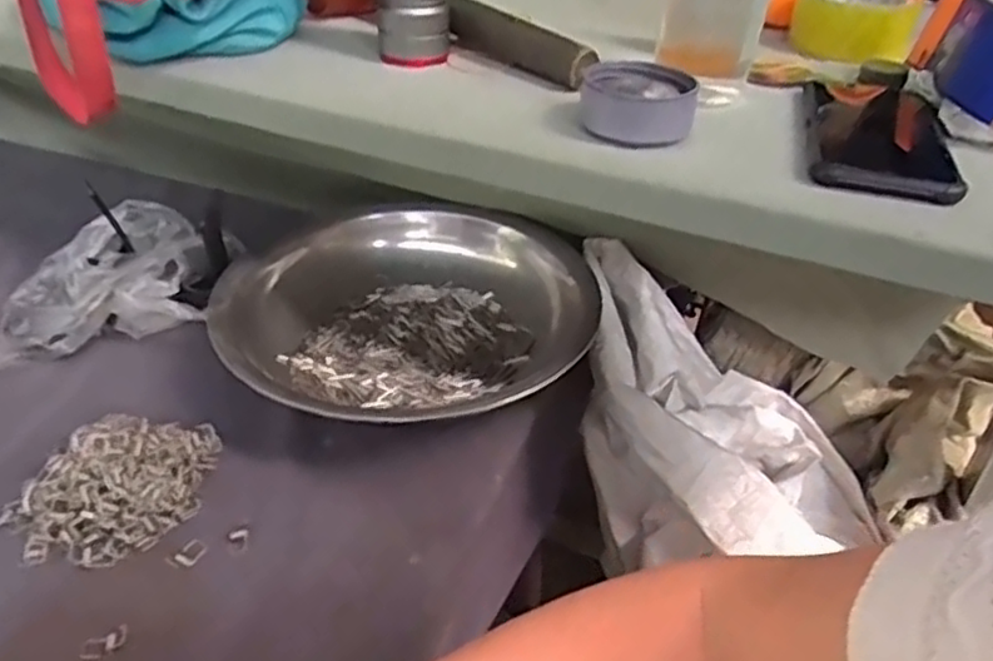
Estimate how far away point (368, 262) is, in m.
0.538
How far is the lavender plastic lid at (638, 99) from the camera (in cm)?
46.7
